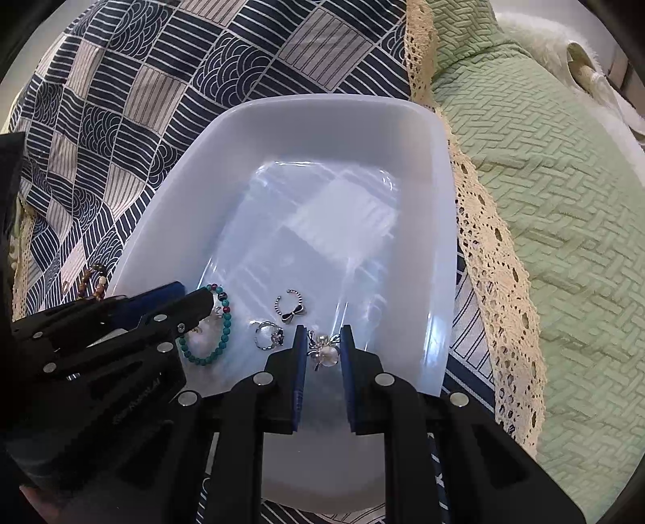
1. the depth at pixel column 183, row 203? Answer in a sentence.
Pixel column 183, row 203 appears at a camera distance of 7.1 inches.
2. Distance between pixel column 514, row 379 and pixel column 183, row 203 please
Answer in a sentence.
The distance of pixel column 514, row 379 from pixel column 183, row 203 is about 10.7 inches.
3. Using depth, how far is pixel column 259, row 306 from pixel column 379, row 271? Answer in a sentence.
The direct distance between pixel column 259, row 306 and pixel column 379, row 271 works out to 3.7 inches.
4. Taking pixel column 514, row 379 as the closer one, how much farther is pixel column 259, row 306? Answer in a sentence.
Measured from the camera, pixel column 259, row 306 sits behind pixel column 514, row 379 by 3.2 inches.
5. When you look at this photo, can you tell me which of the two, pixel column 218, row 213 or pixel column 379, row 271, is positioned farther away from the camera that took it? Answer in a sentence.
Of the pair pixel column 218, row 213 and pixel column 379, row 271, the one farther out is pixel column 218, row 213.
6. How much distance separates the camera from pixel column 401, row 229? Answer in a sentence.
From where the picture was taken, pixel column 401, row 229 is about 7.4 inches away.
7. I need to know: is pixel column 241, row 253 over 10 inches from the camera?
No
